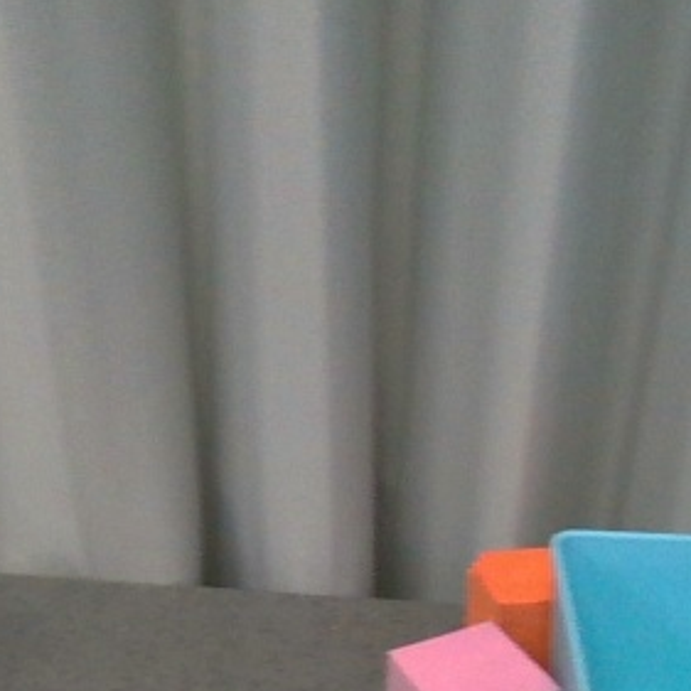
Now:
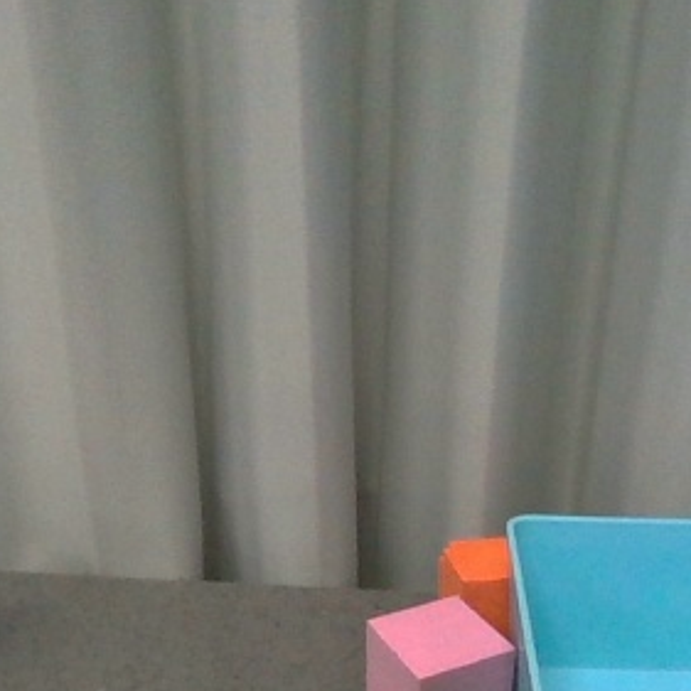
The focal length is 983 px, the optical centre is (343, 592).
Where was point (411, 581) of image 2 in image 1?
[436, 587]
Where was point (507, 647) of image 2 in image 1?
[552, 688]
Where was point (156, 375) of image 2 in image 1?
[149, 358]
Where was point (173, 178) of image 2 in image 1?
[169, 131]
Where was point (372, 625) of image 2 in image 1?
[394, 657]
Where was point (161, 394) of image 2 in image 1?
[155, 380]
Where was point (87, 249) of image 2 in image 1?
[69, 213]
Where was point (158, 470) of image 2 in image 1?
[152, 466]
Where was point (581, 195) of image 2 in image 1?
[640, 156]
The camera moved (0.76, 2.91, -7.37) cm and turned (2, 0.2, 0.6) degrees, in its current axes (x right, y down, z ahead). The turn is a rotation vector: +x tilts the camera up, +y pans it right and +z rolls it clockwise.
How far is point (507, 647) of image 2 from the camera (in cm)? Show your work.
Match in image 1: (552, 688)
Lens distortion: small
With the camera's turn undone = (552, 688) rotated by (-2, -0.2, -0.6) degrees = (550, 721)
Parallax in y = 721 − 647 = 74 px
Pixels from centre = 721 − 592 = 129 px
Depth = (focal length × move down − pixels from centre × move ahead) / parallax = (983 × 2.91 − 129 × (-7.37)) / 74 = (2860.53 − (-950.73)) / 74 = 3811.26 / 74 = 51.5 cm
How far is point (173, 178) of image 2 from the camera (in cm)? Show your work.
Match in image 1: (169, 131)
Lens distortion: small
With the camera's turn undone = (169, 131) rotated by (-2, -0.2, -0.6) degrees = (164, 174)
Parallax in x = 164 − 173 = -9 px, too small to triangulate
Estimated depth ≈ 59.2 cm
